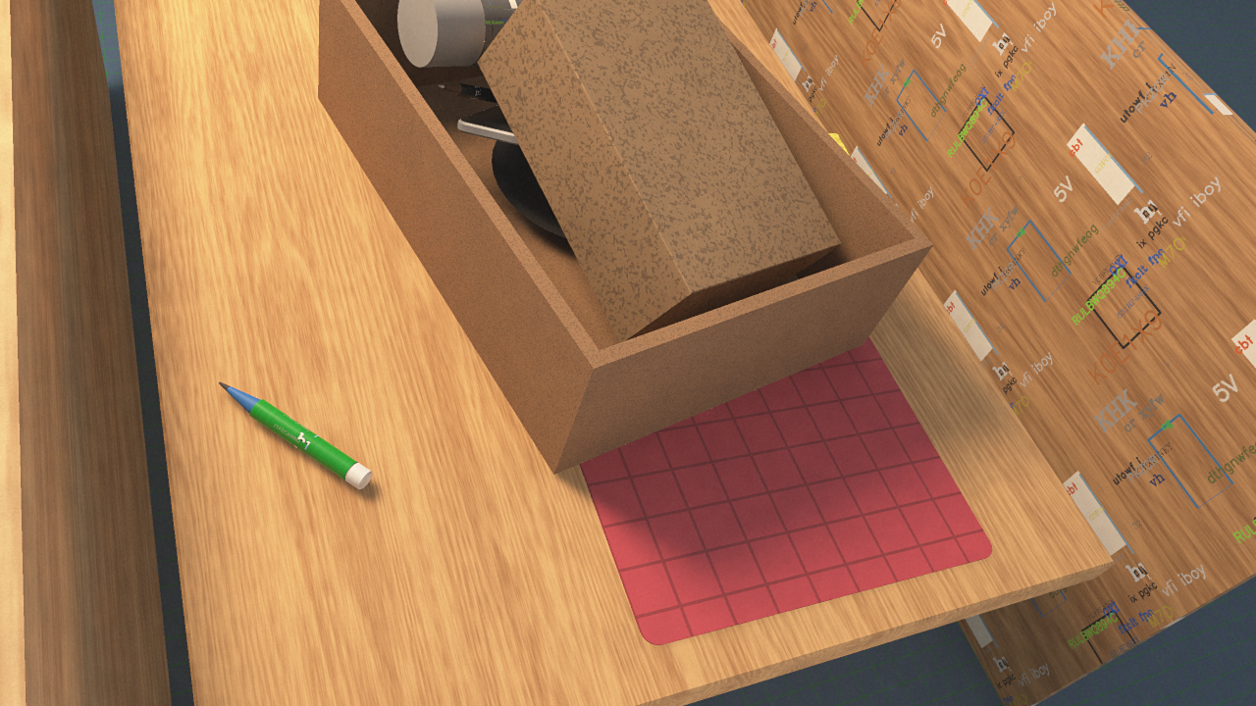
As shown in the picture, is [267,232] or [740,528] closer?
[740,528]

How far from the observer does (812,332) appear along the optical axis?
28.32 inches

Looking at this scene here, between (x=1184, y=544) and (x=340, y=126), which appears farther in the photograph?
(x=1184, y=544)

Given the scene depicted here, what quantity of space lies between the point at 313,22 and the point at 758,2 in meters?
0.978

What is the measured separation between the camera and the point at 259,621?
0.549 meters

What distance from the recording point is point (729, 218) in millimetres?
687

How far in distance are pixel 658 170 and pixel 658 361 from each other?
141 mm

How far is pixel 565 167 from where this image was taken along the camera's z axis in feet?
2.250

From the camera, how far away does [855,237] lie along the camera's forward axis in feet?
2.506

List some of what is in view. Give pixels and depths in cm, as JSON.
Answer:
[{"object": "box", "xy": [654, 156], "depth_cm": 66.7}]

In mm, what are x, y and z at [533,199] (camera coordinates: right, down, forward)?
(-77, -125, 796)

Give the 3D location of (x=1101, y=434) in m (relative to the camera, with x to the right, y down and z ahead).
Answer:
(0.552, 0.096, 1.141)

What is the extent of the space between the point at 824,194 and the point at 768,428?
19.5cm

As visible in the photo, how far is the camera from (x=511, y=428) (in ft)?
2.200

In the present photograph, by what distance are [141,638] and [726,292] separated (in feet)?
1.928

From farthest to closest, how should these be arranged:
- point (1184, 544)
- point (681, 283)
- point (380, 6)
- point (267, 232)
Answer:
point (1184, 544), point (380, 6), point (267, 232), point (681, 283)

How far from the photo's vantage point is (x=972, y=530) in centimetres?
71.6

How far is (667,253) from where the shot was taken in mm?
639
